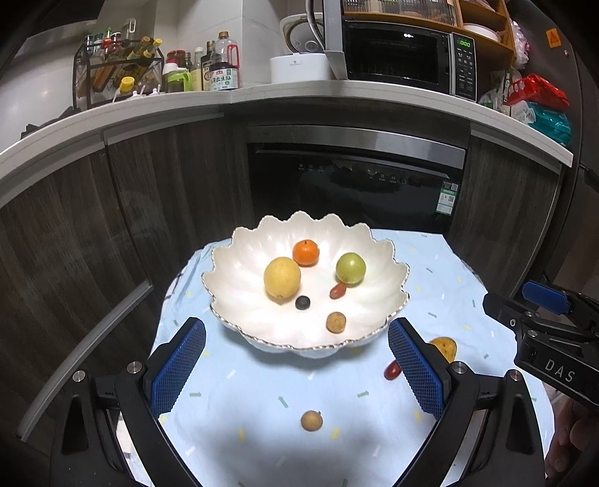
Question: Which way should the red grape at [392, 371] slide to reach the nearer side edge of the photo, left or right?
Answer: right

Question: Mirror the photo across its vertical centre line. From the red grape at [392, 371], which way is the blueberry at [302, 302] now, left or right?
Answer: right

